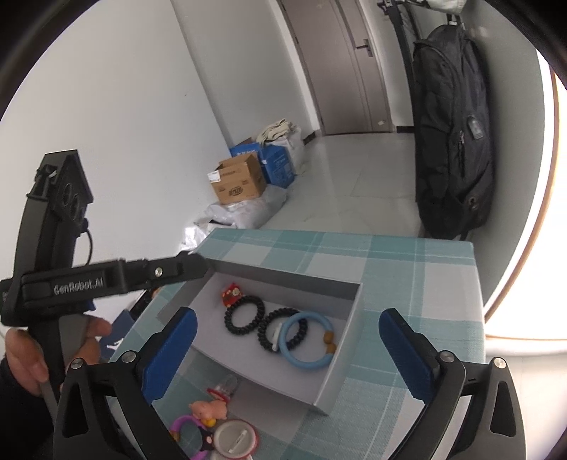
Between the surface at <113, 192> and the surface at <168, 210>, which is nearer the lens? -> the surface at <113, 192>
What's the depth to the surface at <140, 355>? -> 0.061 meters
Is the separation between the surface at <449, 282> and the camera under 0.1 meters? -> no
